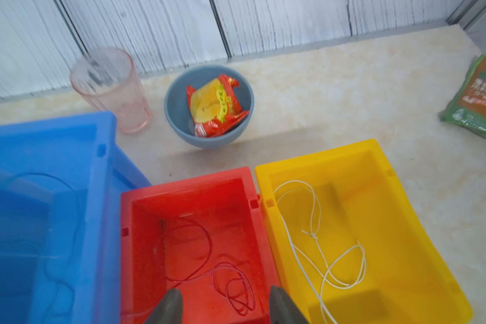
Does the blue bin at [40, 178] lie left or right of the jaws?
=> left
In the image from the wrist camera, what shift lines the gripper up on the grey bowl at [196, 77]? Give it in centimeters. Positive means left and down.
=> 4.5, -8.4
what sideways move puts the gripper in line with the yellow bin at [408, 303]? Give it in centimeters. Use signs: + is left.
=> -16.2
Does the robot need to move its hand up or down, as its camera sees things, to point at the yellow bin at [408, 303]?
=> down
